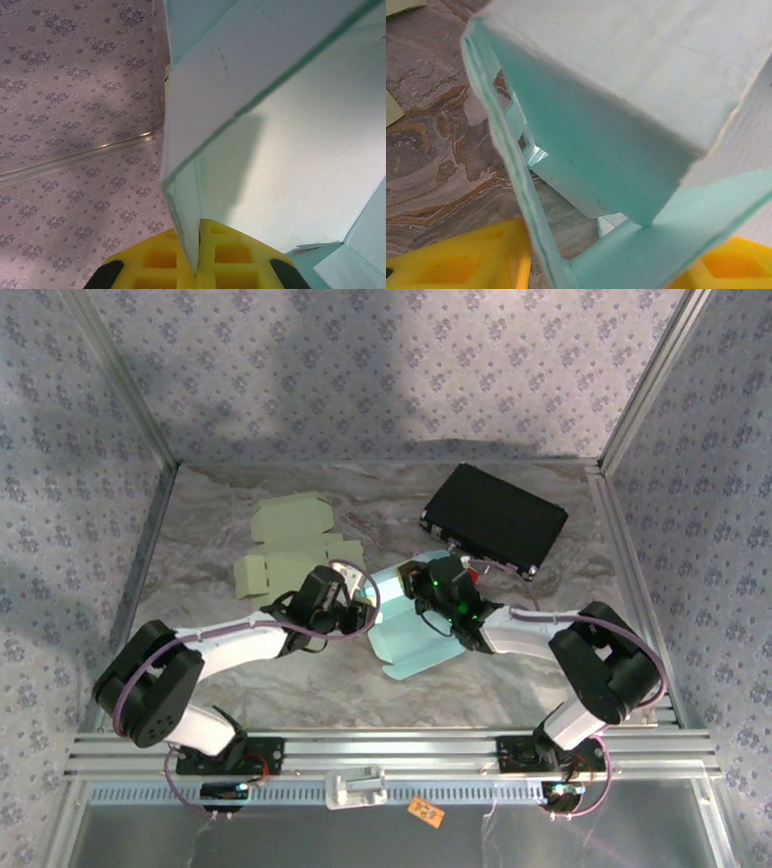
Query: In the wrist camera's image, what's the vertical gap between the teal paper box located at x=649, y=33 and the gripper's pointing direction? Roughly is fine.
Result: up 6 cm
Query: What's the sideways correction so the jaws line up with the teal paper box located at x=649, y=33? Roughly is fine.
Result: right 1 cm
